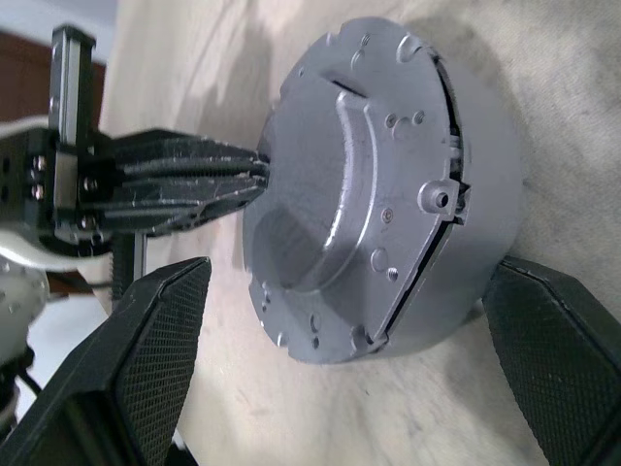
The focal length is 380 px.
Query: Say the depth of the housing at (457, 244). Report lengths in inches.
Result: 3.1 in.
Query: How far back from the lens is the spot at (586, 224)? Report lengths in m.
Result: 0.083 m.
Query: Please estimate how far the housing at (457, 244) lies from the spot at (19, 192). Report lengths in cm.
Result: 13.6 cm.
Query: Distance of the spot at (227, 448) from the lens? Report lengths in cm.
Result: 18.9 cm.
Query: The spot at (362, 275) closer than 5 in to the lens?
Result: Yes.
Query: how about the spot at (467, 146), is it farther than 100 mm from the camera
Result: No.
